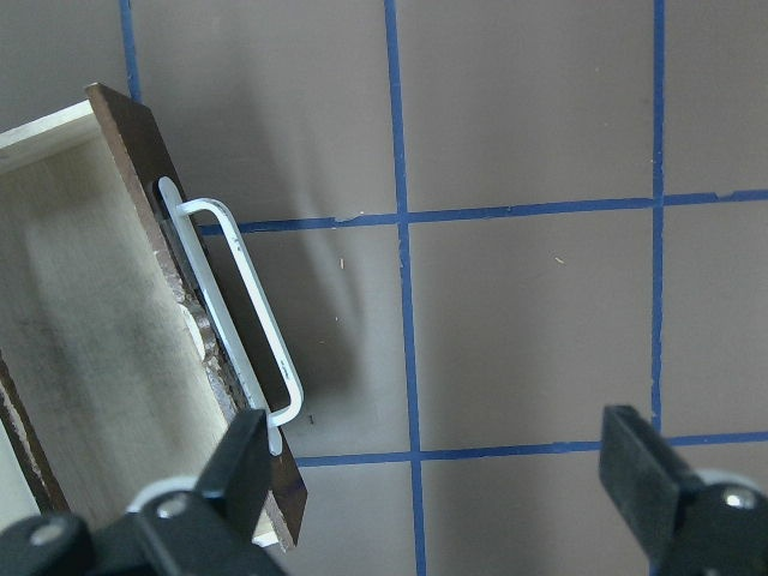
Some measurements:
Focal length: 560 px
the handle @ (x=180, y=210) measured width: 1.4in
measured depth of the handle @ (x=180, y=210): 14.3in
the handle @ (x=180, y=210) estimated length: 6.4in
